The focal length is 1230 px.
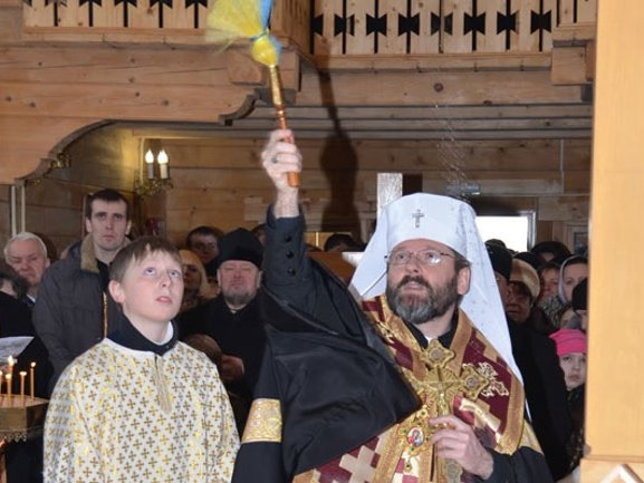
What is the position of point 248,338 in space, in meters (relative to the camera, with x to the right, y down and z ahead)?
(-0.37, 0.48, 6.14)

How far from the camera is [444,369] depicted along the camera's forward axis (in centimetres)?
337

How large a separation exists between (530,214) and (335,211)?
88.4 inches

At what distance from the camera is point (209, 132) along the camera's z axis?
12.8 m

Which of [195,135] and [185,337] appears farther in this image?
[195,135]

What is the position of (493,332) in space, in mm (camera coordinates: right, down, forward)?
(507, 270, 3638)

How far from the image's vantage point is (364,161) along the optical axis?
1422cm

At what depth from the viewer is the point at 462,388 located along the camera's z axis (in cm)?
336

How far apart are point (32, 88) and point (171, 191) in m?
5.29

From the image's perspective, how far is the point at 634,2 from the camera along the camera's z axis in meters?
2.05

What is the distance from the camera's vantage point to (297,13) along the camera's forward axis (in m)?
8.98

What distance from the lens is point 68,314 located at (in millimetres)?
6007

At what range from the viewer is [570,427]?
4.99 m

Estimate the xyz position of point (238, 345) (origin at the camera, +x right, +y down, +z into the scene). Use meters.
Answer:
(-0.42, 0.52, 6.14)

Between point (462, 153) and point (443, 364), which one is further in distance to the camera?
point (462, 153)

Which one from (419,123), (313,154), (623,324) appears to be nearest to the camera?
(623,324)

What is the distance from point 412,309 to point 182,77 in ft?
19.8

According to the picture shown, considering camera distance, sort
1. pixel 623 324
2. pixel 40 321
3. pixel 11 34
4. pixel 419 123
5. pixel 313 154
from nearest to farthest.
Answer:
pixel 623 324 → pixel 40 321 → pixel 11 34 → pixel 419 123 → pixel 313 154

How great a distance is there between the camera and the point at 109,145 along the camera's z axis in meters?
13.2

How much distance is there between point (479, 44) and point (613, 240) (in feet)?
25.2

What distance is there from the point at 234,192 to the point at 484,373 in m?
11.0

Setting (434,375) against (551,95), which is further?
(551,95)

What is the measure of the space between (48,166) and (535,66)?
12.5 feet
